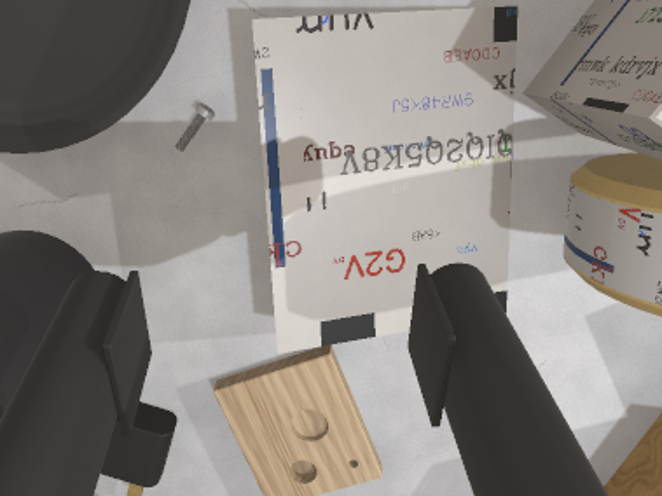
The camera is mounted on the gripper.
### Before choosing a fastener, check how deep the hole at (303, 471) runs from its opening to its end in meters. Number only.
0.006

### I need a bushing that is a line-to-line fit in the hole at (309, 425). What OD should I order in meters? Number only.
0.016

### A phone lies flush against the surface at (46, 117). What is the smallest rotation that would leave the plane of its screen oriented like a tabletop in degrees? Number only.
23

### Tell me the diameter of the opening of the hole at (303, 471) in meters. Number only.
0.012

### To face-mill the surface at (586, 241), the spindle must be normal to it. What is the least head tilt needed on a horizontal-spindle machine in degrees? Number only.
8

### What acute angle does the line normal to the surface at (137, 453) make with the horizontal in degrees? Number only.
90

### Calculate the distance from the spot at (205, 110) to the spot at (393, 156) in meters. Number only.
0.073

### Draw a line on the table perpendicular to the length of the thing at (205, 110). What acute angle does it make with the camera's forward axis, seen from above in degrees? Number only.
52

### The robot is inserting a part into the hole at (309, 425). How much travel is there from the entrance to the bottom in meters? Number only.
0.003

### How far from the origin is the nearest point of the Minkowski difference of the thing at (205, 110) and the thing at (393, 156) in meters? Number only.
0.021

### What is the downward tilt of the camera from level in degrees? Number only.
71

